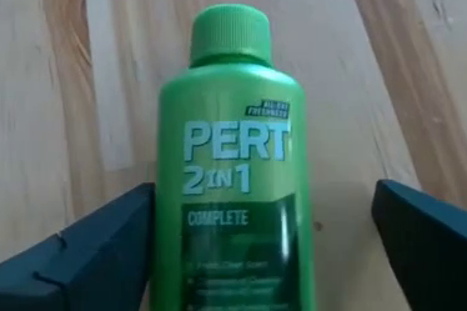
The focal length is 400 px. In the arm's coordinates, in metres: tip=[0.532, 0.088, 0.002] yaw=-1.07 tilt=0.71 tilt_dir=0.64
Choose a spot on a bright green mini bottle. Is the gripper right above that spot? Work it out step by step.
Bright green mini bottle: at (232, 281)
Where the gripper would land: (275, 193)
Error right in the picture ≈ -0.008 m
Error up in the picture ≈ -0.022 m
Picture right, in the arm's axes = (cos(yaw), sin(yaw)) = (cos(-1.07), sin(-1.07)) = (0.480, -0.877)
Picture up, in the arm's axes = (-sin(yaw), cos(yaw)) = (0.877, 0.480)
Move = error right × picture right + error up × picture up = -0.008 × (0.480, -0.877) + (-0.022) × (0.877, 0.480) = (-0.023, -0.004) m
New position = tip + move = (0.532, 0.088) + (-0.023, -0.004) = (0.509, 0.084) m
Length of the move = √((-0.023)² + (-0.004)²) = 0.023 m
Lined up (within 0.02 m)? 0.023 ≥ 0.02, so no
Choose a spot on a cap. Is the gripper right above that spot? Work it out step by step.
Cap: at (230, 25)
Where the gripper would land: (275, 193)
Error right in the picture ≈ -0.010 m
Error up in the picture ≈ 0.038 m
Picture right, in the arm's axes = (cos(yaw), sin(yaw)) = (cos(-1.07), sin(-1.07)) = (0.480, -0.877)
Picture up, in the arm's axes = (-sin(yaw), cos(yaw)) = (0.877, 0.480)
Move = error right × picture right + error up × picture up = -0.010 × (0.480, -0.877) + 0.038 × (0.877, 0.480) = (0.029, 0.027) m
New position = tip + move = (0.532, 0.088) + (0.029, 0.027) = (0.561, 0.115) m
Length of the move = √(0.029² + 0.027²) = 0.040 m
Lined up (within 0.02 m)? 0.040 ≥ 0.02, so no
